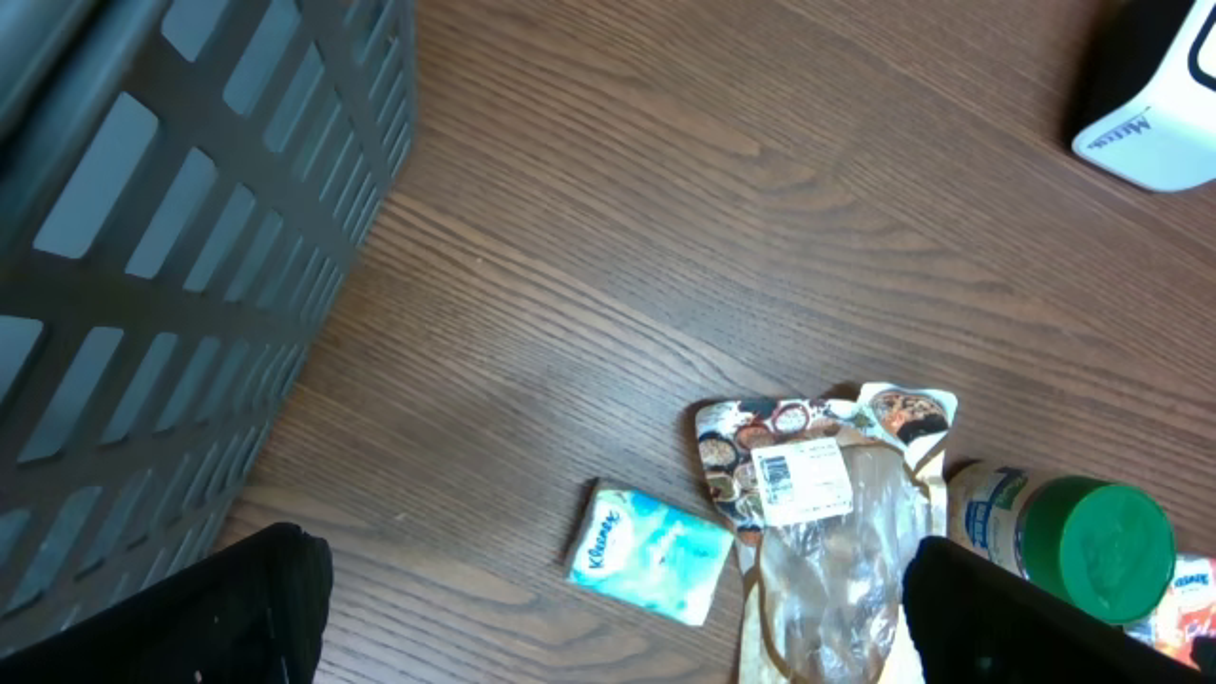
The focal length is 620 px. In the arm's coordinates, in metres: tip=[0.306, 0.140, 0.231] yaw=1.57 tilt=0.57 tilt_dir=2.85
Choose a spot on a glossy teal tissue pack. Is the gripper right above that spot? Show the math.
Glossy teal tissue pack: at (648, 551)
Spot straight below the gripper: (527, 442)
Offset right in the image ≈ 0.059 m
Offset up in the image ≈ -0.053 m
Image right, in the arm's axes = (cos(yaw), sin(yaw)) = (cos(1.57), sin(1.57)) = (0.001, 1.000)
Image up, in the arm's axes = (-sin(yaw), cos(yaw)) = (-1.000, 0.001)
Move = offset right × image right + offset up × image up = 0.059 × (0.001, 1.000) + (-0.053) × (-1.000, 0.001) = (0.053, 0.059) m
Goal = tip + move = (0.306, 0.140) + (0.053, 0.059) = (0.359, 0.199) m
Length of the move = √(0.053² + 0.059²) = 0.079 m
Lined up (within 0.02 m)? 0.079 ≥ 0.02, so no
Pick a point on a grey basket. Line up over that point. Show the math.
Grey basket: at (209, 114)
Spot straight below the gripper: (527, 442)
Offset right in the image ≈ -0.076 m
Offset up in the image ≈ 0.082 m
Image right, in the arm's axes = (cos(yaw), sin(yaw)) = (cos(1.57), sin(1.57)) = (0.001, 1.000)
Image up, in the arm's axes = (-sin(yaw), cos(yaw)) = (-1.000, 0.001)
Move = offset right × image right + offset up × image up = -0.076 × (0.001, 1.000) + 0.082 × (-1.000, 0.001) = (-0.082, -0.076) m
Goal = tip + move = (0.306, 0.140) + (-0.082, -0.076) = (0.224, 0.064) m
Length of the move = √((-0.082)² + (-0.076)²) = 0.112 m
Lined up before the move (within 0.02 m)? 0.112 ≥ 0.02, so no
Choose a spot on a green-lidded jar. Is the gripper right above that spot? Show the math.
Green-lidded jar: at (1074, 531)
Spot straight below the gripper: (527, 442)
Offset right in the image ≈ 0.252 m
Offset up in the image ≈ -0.038 m
Image right, in the arm's axes = (cos(yaw), sin(yaw)) = (cos(1.57), sin(1.57)) = (0.001, 1.000)
Image up, in the arm's axes = (-sin(yaw), cos(yaw)) = (-1.000, 0.001)
Move = offset right × image right + offset up × image up = 0.252 × (0.001, 1.000) + (-0.038) × (-1.000, 0.001) = (0.038, 0.252) m
Goal = tip + move = (0.306, 0.140) + (0.038, 0.252) = (0.344, 0.392) m
Length of the move = √(0.038² + 0.252²) = 0.255 m
Lined up (within 0.02 m)? 0.255 ≥ 0.02, so no
